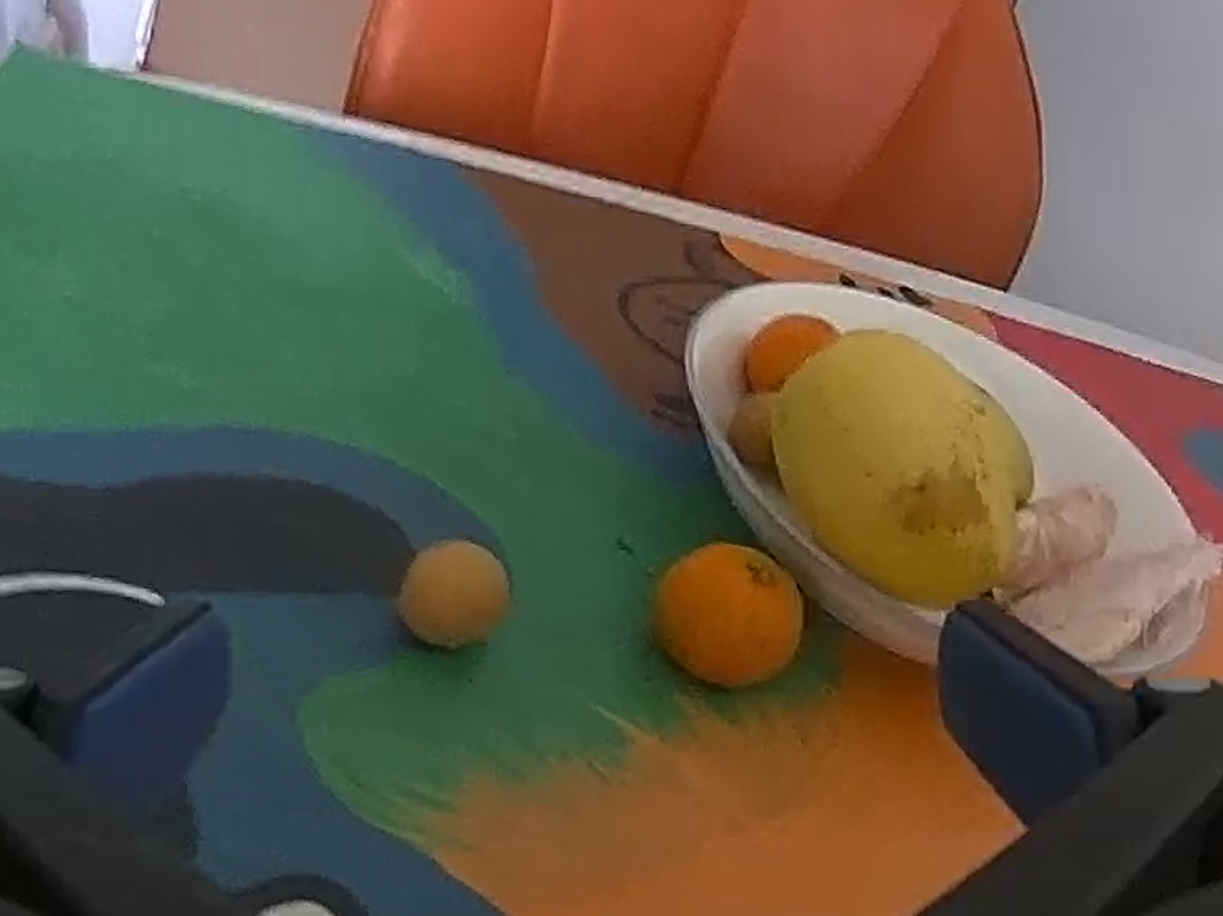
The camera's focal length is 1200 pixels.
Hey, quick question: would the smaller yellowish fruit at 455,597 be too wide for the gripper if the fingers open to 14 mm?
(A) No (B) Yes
B
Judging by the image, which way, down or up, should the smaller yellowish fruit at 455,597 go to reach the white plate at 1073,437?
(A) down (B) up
B
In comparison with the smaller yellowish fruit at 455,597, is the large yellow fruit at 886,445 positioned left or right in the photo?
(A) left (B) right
B
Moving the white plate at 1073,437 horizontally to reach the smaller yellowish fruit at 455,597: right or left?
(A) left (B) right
A
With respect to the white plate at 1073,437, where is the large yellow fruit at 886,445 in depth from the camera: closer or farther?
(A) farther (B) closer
B
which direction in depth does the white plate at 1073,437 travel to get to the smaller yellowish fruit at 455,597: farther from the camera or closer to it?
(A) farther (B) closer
B
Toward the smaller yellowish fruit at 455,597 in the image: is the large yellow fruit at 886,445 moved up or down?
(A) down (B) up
A
